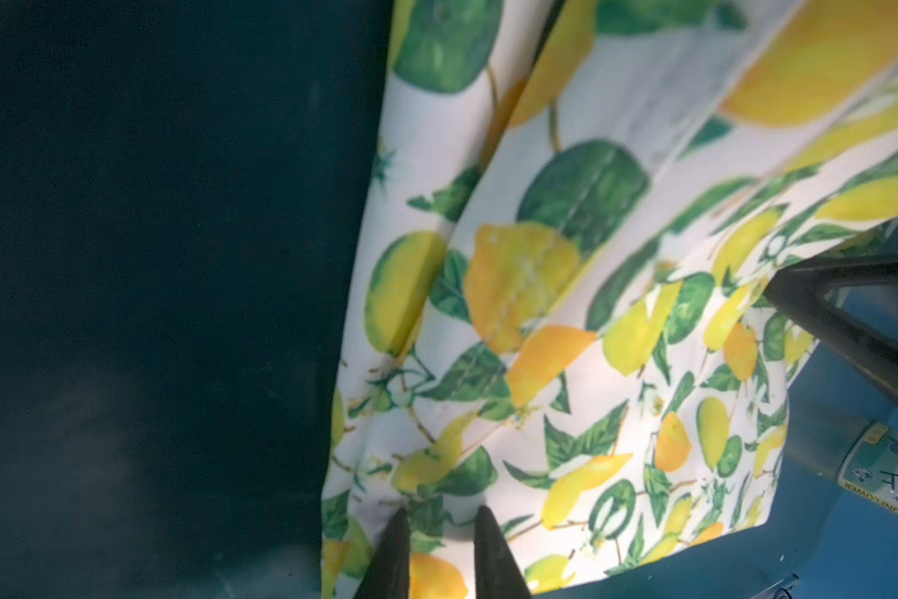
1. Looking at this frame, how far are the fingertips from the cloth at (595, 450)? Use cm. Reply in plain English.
The straight-line distance between the gripper tips and the cloth is 4.7 cm.
